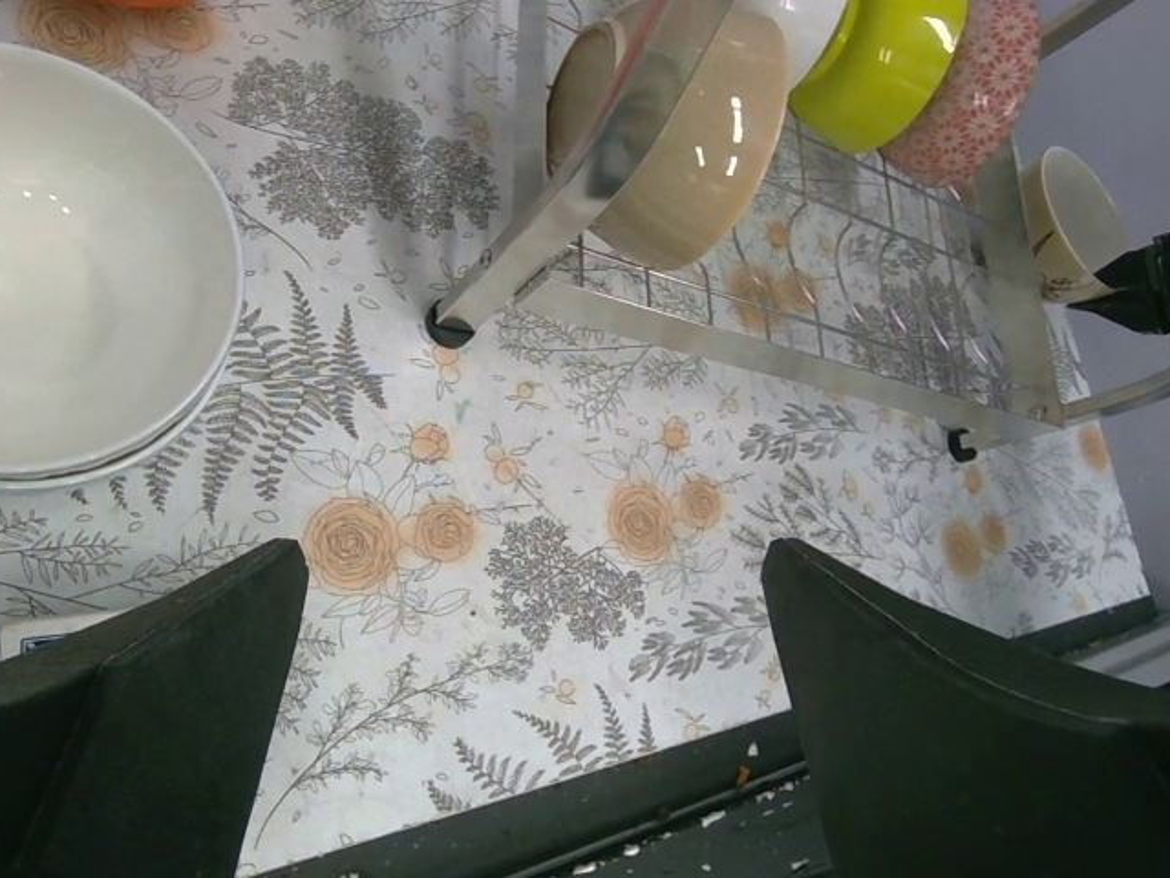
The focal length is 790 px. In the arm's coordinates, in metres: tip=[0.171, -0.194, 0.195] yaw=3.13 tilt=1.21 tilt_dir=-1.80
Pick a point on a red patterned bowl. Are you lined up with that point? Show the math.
Red patterned bowl: pixel (964, 127)
Where the gripper would land if lowered vertically: (306, 610)
Gap right in the image ≈ 0.317 m
Gap up in the image ≈ 0.271 m
Image right, in the arm's axes = (cos(yaw), sin(yaw)) = (cos(3.13), sin(3.13)) = (-1.000, 0.012)
Image up, in the arm's axes = (-sin(yaw), cos(yaw)) = (-0.012, -1.000)
Move = gap right × image right + gap up × image up = 0.317 × (-1.000, 0.012) + 0.271 × (-0.012, -1.000) = (-0.320, -0.267) m
Target = tip + move = (0.171, -0.194) + (-0.320, -0.267) = (-0.149, -0.461) m
Distance to move = √((-0.320)² + (-0.267)²) = 0.417 m
Lined up (within 0.02 m)? 0.417 ≥ 0.02, so no
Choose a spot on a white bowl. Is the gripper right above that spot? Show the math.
White bowl: pixel (6, 242)
Where the gripper would land if lowered vertically: (306, 610)
Gap right in the image ≈ -0.113 m
Gap up in the image ≈ 0.106 m
Image right, in the arm's axes = (cos(yaw), sin(yaw)) = (cos(3.13), sin(3.13)) = (-1.000, 0.012)
Image up, in the arm's axes = (-sin(yaw), cos(yaw)) = (-0.012, -1.000)
Move = gap right × image right + gap up × image up = -0.113 × (-1.000, 0.012) + 0.106 × (-0.012, -1.000) = (0.112, -0.107) m
Target = tip + move = (0.171, -0.194) + (0.112, -0.107) = (0.283, -0.301) m
Distance to move = √(0.112² + (-0.107)²) = 0.155 m
Lined up (within 0.02 m)? 0.155 ≥ 0.02, so no
